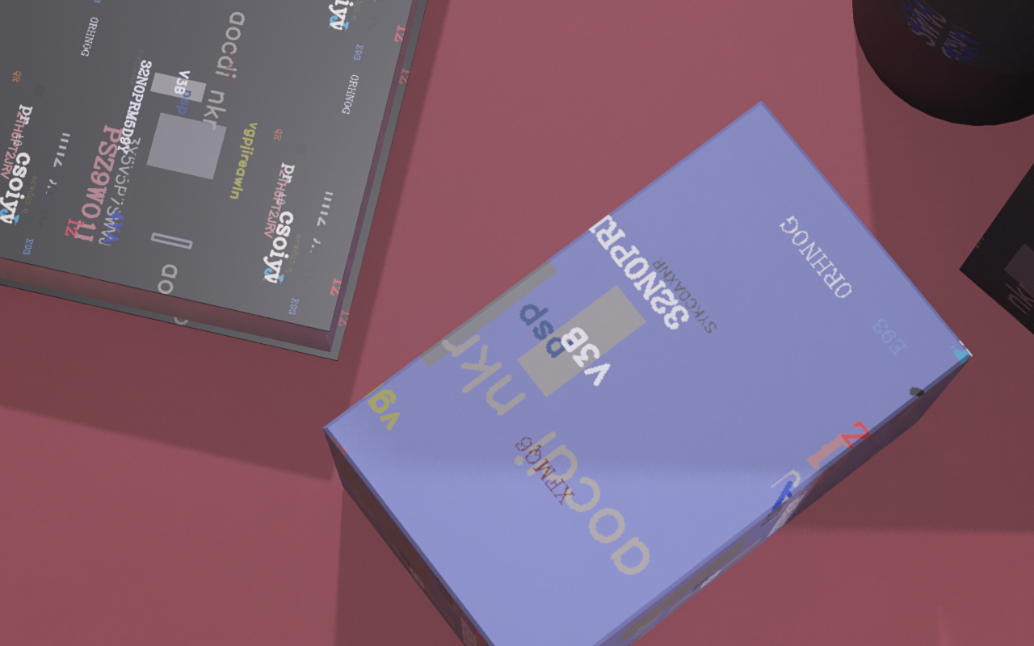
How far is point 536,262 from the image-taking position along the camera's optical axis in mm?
620

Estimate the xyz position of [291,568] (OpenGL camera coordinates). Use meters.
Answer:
(-0.052, -0.057, -0.603)

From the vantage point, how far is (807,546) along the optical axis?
1.985 ft

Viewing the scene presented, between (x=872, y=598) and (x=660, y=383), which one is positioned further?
(x=872, y=598)

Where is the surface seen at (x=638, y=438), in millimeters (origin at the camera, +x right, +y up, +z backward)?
(25, -24, -535)

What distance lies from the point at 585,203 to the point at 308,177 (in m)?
0.071

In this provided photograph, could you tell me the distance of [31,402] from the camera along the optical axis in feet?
2.005

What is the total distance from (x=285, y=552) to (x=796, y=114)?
0.527 feet

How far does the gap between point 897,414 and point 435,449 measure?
9.5cm

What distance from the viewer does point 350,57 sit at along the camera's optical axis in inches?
23.54

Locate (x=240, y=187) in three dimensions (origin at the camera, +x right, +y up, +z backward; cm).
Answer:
(-6.3, 3.1, -59.1)

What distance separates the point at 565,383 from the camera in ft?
1.764

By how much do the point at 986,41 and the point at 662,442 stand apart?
11.9cm

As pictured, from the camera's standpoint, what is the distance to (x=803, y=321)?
0.541 metres

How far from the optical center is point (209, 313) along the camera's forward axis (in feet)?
1.975

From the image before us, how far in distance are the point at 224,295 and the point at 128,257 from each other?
0.023m

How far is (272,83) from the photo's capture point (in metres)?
0.596

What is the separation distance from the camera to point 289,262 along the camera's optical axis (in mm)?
587

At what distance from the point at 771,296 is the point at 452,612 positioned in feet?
0.315
